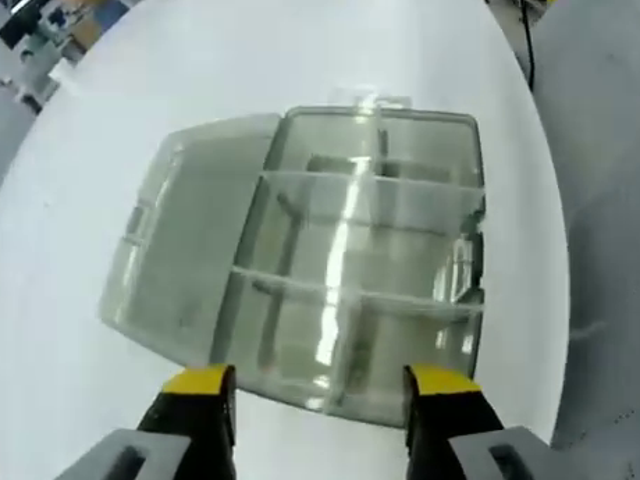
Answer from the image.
| viewer distance to point [169, 233] (inches) | 8.0 |
| viewer distance to point [502, 219] (inches) | 6.6 |
| viewer distance to point [457, 272] (inches) | 6.4 |
| viewer distance to point [411, 295] (inches) | 6.4 |
| viewer distance to point [322, 395] (inches) | 6.0 |
| viewer distance to point [109, 349] (inches) | 7.5 |
| estimated depth of point [219, 377] (inches) | 3.7 |
| range point [502, 219] to point [169, 233] (inches) | 9.3 |
